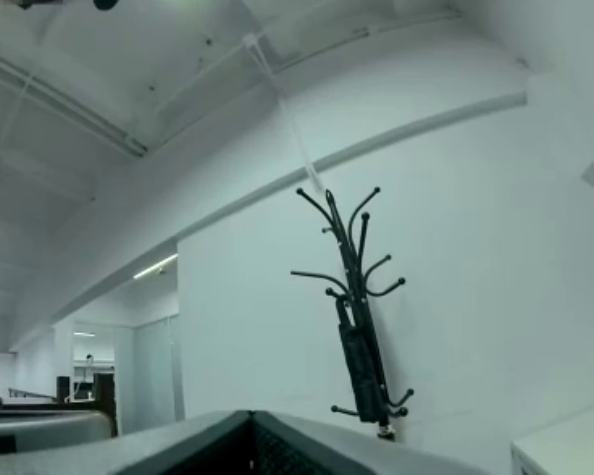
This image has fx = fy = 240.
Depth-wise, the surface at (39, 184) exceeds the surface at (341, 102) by 0.80 metres.
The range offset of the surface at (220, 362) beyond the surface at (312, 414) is 0.27 metres.
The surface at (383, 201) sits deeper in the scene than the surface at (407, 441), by 0.49 metres.
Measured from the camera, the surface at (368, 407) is 0.53 metres away.
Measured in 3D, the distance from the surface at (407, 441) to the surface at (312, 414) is 0.41 metres.
